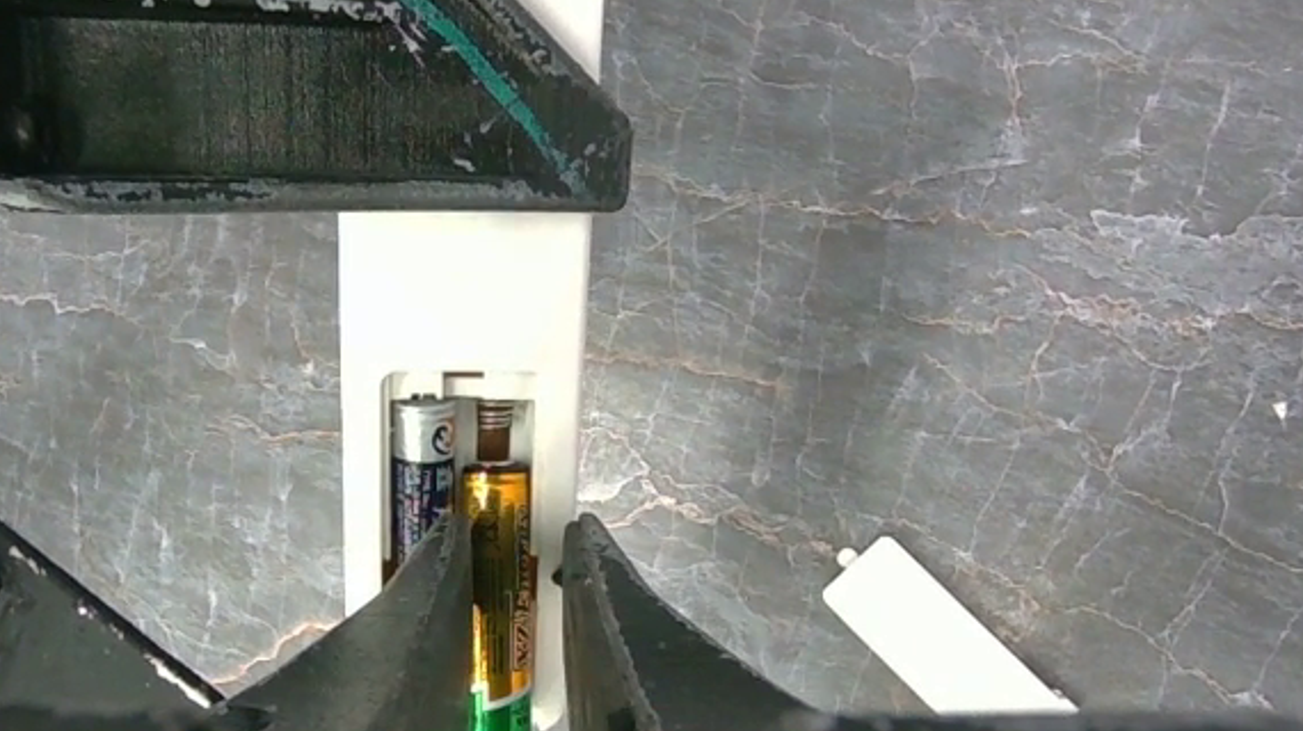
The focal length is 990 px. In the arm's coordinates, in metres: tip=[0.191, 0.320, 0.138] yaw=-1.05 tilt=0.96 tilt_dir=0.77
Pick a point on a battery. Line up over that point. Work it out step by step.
Battery: at (494, 487)
Spot straight below the gripper: (517, 532)
Offset right in the image ≈ 0.000 m
Offset up in the image ≈ 0.007 m
Image right, in the arm's axes = (cos(yaw), sin(yaw)) = (cos(-1.05), sin(-1.05)) = (0.498, -0.867)
Image up, in the arm's axes = (-sin(yaw), cos(yaw)) = (0.867, 0.498)
Move = offset right × image right + offset up × image up = 0.000 × (0.498, -0.867) + 0.007 × (0.867, 0.498) = (0.006, 0.003) m
Goal = tip + move = (0.191, 0.320) + (0.006, 0.003) = (0.197, 0.323) m
Length of the move = √(0.006² + 0.003²) = 0.007 m
Already lined up (within 0.02 m)? 0.007 < 0.02, so yes
